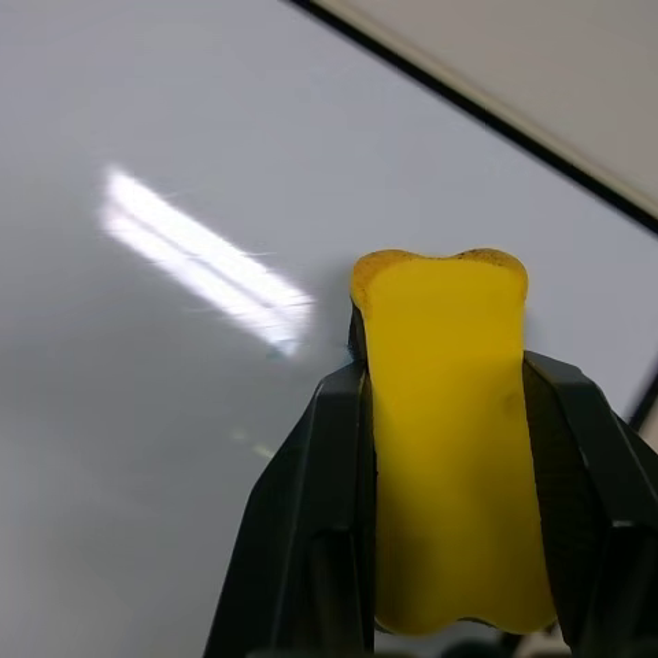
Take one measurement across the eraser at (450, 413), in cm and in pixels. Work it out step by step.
True span: about 6.2 cm
Opposite edges: (439, 258), (466, 619)
Span in the image = sqrt((466 - 439)^2 + (619 - 258)^2) = 362 px
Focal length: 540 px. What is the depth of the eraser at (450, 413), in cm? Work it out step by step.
Depth = focal length * true span / span in the image = 540 * 6.2 / 362 = 9.2 cm
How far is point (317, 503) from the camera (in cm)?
6.4
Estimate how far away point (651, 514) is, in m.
0.063
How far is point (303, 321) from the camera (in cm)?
12.5
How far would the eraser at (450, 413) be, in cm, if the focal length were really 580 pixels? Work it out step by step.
Depth = focal length * true span / span in the image = 580 * 6.2 / 362 = 9.9 cm
